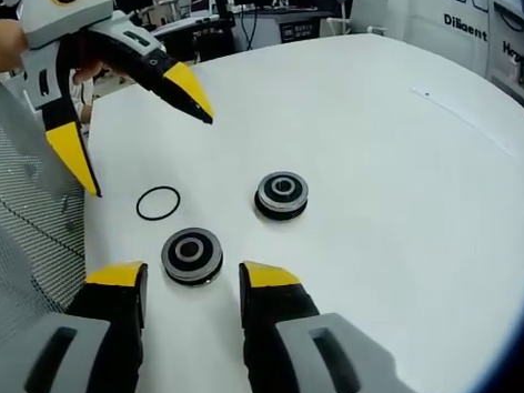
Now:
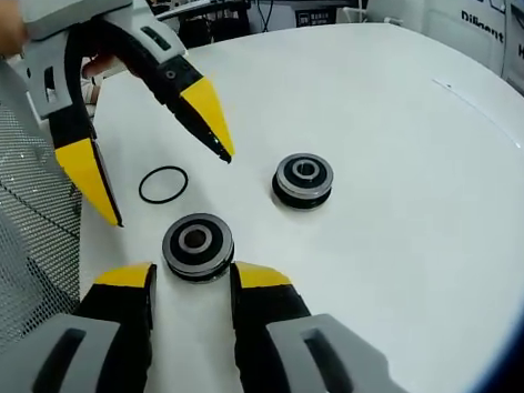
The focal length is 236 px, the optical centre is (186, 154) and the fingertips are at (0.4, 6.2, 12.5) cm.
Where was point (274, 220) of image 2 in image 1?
[257, 230]
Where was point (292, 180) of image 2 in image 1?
[271, 196]
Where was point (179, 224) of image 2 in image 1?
[175, 237]
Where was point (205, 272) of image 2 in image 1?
[199, 276]
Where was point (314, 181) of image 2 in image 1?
[291, 196]
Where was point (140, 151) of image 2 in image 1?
[134, 170]
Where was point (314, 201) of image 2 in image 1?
[292, 213]
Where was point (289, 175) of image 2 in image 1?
[268, 192]
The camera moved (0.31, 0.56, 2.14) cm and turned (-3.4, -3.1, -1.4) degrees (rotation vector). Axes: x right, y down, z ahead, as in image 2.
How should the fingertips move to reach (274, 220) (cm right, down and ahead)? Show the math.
Same point in image 1: (257, 230)
Lens distortion: small
With the camera's turn undone = (257, 230) rotated by (3.4, 3.1, 1.4) degrees = (268, 218)
Shift in x = 268 - 274 = -6 px, too small to triangulate
Estimated depth ≈ 14.3 cm
Right of the camera ≈ 5.8 cm
Down from the camera ≈ 4.3 cm
From the fingertips = (right, down, depth) - fingertips = (5.8, 4.3, 14.3) - (0.4, 6.2, 12.5) = (5.4, -1.9, 1.8) cm
Between the fingers? no
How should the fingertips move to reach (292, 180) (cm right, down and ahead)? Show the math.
Same point in image 1: (271, 196)
Lens distortion: small
With the camera's turn undone = (271, 196) rotated by (3.4, 3.1, 1.4) degrees = (284, 185)
Shift in x = 284 - 292 = -8 px, too small to triangulate
Estimated depth ≈ 14.4 cm
Right of the camera ≈ 7.0 cm
Down from the camera ≈ 1.7 cm
From the fingertips = (right, down, depth) - fingertips = (7.0, 1.7, 14.4) - (0.4, 6.2, 12.5) = (6.6, -4.5, 1.9) cm
Between the fingers? no
